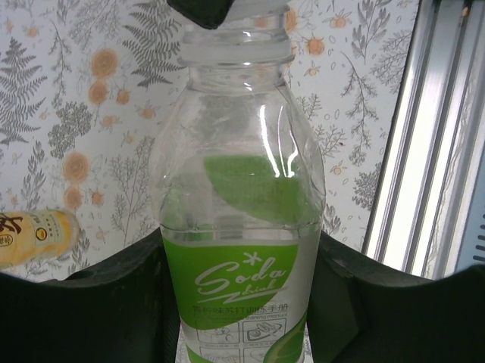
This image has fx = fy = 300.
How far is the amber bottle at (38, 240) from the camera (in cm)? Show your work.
True size ~ 5.7 cm
Edges: (37, 211), (40, 259)
Size in the image = sqrt((40 - 37)**2 + (259 - 211)**2) = 48 px
Depth = focal length * true size / size in the image = 300 * 5.7 / 48 = 35.6 cm
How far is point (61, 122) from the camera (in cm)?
41.0
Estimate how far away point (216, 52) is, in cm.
7.6
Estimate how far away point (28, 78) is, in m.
0.424
